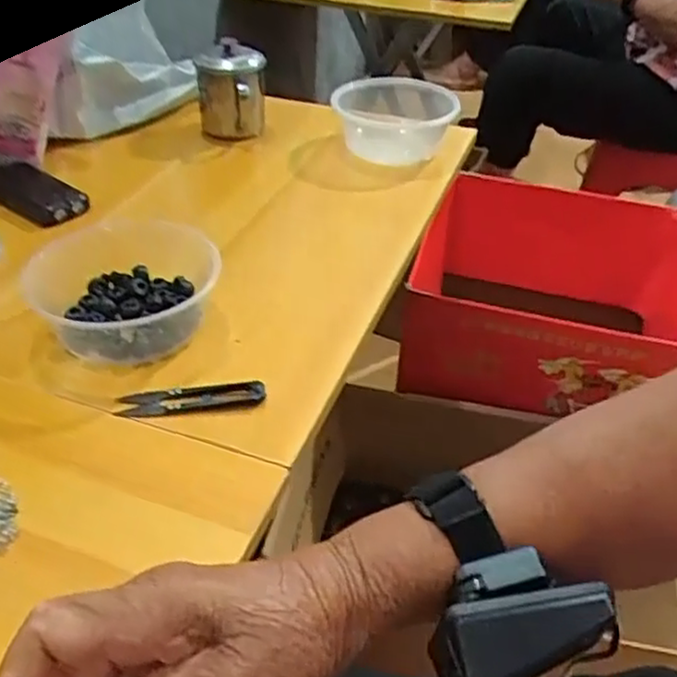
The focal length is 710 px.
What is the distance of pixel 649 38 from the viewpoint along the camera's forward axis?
1332mm

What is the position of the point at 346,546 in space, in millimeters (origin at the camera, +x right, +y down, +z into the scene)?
(3, 87, 297)

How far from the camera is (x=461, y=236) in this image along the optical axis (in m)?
1.13

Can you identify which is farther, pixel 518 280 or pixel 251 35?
pixel 251 35

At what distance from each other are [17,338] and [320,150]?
1.235 ft

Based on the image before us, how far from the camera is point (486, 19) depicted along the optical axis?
130.3cm

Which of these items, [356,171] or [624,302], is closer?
[356,171]

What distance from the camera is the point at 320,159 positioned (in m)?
0.76

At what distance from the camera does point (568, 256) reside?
3.679 feet

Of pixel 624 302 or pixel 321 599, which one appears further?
pixel 624 302

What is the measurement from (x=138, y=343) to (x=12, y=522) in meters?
0.16

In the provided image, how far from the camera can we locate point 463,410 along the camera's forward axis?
0.91 m

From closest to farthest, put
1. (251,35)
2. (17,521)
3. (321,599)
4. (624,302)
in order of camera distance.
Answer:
(321,599) → (17,521) → (624,302) → (251,35)

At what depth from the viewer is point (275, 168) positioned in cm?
77.8

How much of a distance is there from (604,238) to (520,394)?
34.2 cm

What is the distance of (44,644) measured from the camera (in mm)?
262

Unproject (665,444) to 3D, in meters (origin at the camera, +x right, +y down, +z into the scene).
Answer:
(0.136, 0.044, 0.296)

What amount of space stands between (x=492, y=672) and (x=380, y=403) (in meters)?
0.65

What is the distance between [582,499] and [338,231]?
1.805 ft

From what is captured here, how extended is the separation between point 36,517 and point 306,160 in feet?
1.56

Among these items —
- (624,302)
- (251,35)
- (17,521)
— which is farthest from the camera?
(251,35)

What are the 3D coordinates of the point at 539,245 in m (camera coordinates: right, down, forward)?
(0.313, -0.145, 1.111)

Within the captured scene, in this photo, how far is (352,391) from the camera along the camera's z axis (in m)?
0.90
